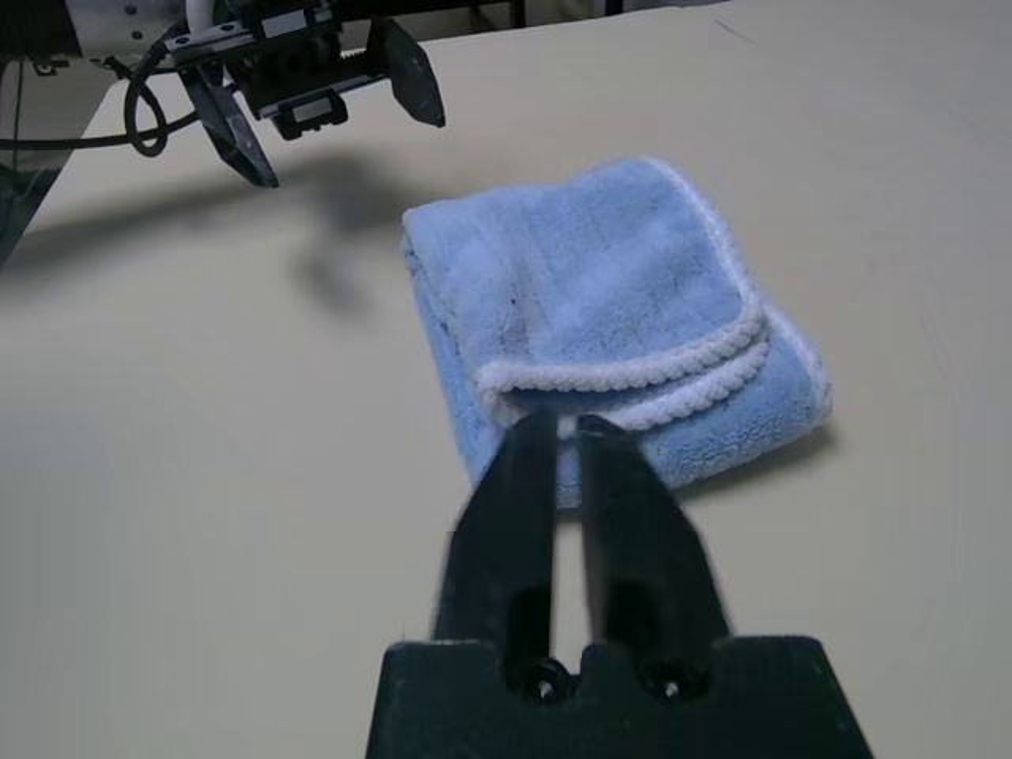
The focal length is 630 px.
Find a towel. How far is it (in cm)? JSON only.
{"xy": [595, 293], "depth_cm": 22.4}
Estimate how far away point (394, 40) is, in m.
0.29
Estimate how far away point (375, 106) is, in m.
0.49
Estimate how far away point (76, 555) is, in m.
0.20
